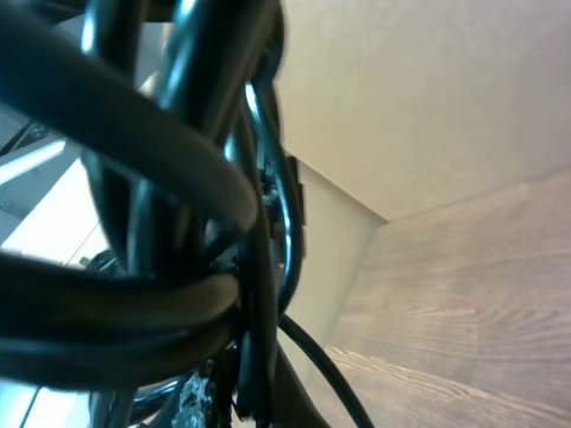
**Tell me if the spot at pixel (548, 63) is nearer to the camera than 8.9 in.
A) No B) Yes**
A

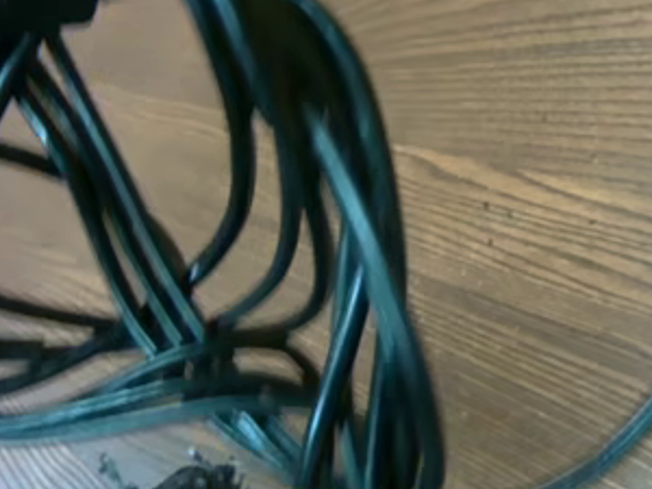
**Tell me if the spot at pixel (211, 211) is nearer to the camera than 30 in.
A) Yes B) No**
A

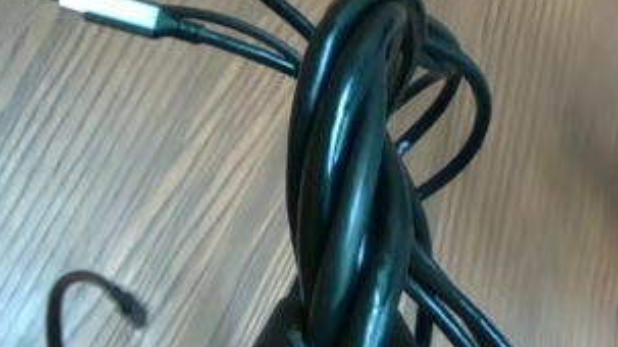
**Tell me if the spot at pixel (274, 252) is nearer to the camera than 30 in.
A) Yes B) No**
A

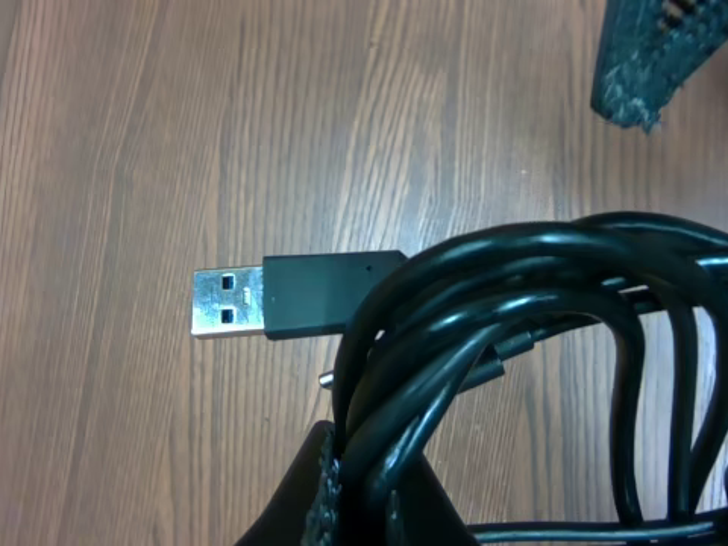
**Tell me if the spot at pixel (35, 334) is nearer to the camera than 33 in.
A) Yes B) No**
A

